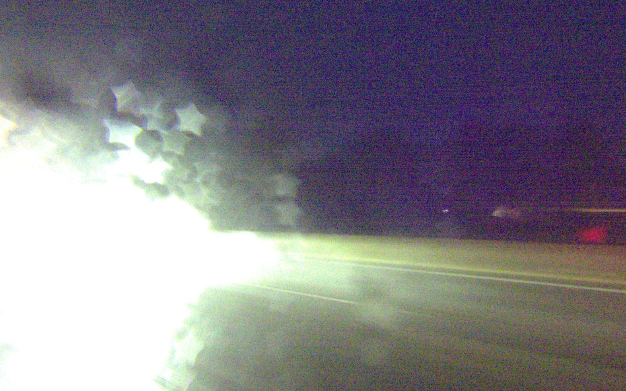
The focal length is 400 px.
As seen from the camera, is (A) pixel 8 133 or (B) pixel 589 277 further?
(B) pixel 589 277

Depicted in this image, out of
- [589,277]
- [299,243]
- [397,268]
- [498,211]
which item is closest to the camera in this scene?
[589,277]

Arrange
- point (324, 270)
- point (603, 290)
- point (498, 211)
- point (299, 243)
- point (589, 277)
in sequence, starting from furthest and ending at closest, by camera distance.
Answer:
point (498, 211)
point (299, 243)
point (324, 270)
point (589, 277)
point (603, 290)

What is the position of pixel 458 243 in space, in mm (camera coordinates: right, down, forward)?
(3969, 1270, 10767)

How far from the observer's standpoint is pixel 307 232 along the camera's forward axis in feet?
47.9

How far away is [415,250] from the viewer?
1160 cm

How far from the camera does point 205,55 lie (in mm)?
1456

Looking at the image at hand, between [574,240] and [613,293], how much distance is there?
223 centimetres

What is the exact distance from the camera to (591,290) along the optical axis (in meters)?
7.51

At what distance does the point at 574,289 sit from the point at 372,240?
5941 millimetres

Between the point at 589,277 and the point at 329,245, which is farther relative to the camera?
the point at 329,245

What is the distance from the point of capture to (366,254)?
12591 millimetres

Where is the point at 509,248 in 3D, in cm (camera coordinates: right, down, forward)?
(495, 131, 997)

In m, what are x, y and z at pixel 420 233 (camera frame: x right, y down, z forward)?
(3.15, 1.09, 11.62)

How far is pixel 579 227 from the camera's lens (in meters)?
38.0

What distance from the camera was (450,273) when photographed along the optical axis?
1036 cm

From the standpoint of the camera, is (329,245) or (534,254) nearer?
(534,254)

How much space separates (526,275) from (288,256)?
8.00m

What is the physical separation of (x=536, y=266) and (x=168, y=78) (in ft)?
33.1

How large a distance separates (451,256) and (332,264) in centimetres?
390

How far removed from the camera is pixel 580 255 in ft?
29.5

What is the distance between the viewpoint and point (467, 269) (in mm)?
10427

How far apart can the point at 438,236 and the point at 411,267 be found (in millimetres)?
1414
